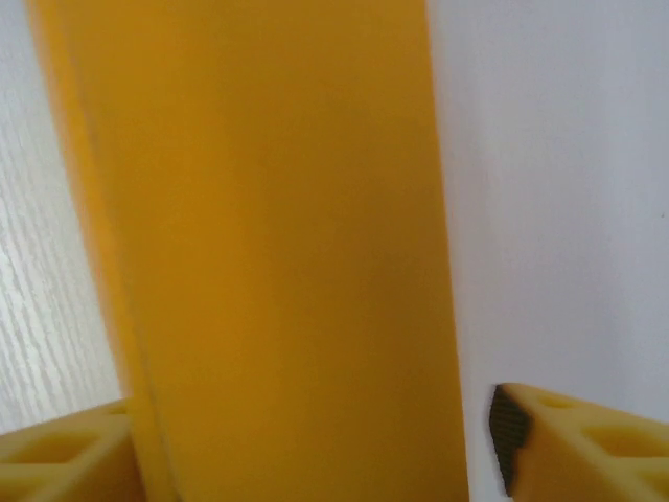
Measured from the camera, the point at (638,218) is nineteen centimetres away.
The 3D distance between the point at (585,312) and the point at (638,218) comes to five centimetres.
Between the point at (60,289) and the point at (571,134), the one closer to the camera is the point at (60,289).
